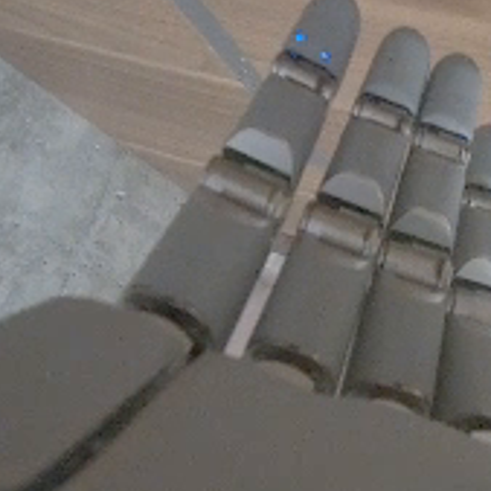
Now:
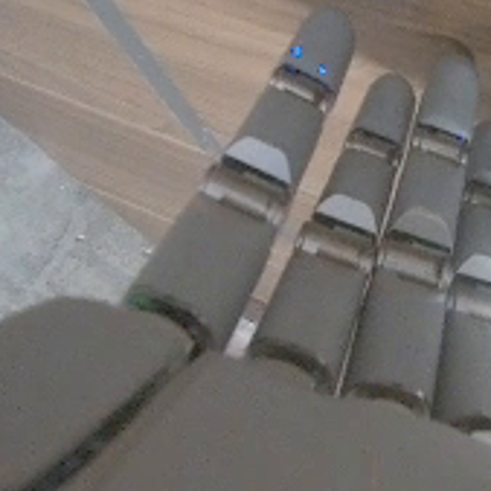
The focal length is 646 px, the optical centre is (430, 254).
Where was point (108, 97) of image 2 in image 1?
[142, 40]
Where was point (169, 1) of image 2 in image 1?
out of view
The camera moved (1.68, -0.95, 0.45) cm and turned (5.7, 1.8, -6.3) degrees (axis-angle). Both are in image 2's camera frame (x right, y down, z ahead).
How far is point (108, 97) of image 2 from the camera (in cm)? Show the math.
Match in image 1: (142, 40)
Lens distortion: small, but non-square pixels can throw off triangulation
Depth by eye: about 32.3 cm
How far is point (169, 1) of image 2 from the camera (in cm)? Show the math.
Match in image 1: out of view, so can't triangulate
Depth by eye: about 21.2 cm
